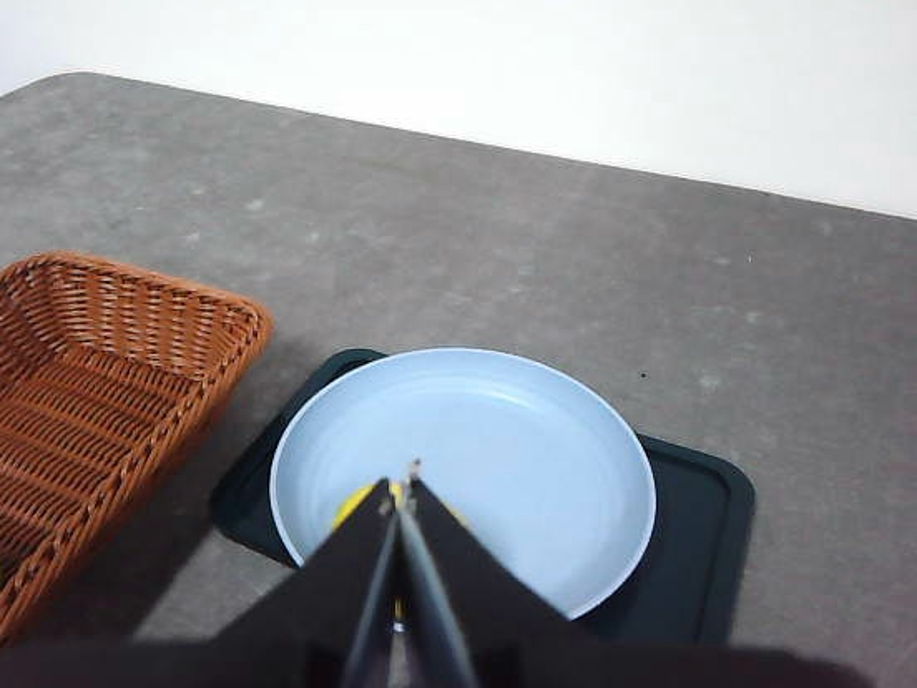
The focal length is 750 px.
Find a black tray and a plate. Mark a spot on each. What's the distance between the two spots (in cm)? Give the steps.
Black tray: at (678, 597), depth: about 36.5 cm
Plate: at (539, 464), depth: about 42.3 cm
Gap in the image plane: about 7.9 cm
Depth gap = 42.3 - 36.5 = 5.8 cm
Straight-line distance = sqrt(gap in the image plane^2 + depth gap^2) = sqrt(7.9^2 + 5.8^2) = 9.8 cm
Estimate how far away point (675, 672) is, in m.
0.056
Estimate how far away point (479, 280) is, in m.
0.584
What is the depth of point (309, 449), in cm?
42.2
